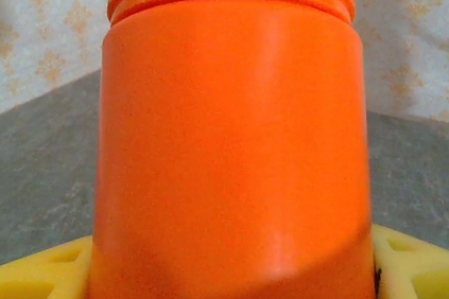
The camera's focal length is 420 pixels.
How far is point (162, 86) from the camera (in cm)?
6.2
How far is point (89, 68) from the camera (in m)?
0.729
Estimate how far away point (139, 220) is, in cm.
6.1
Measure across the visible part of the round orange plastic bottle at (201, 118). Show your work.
Physical size ≈ 4.6 cm
Opposite edges: (101, 118), (366, 118)
Size in pixels = 366 − 101 = 265 px
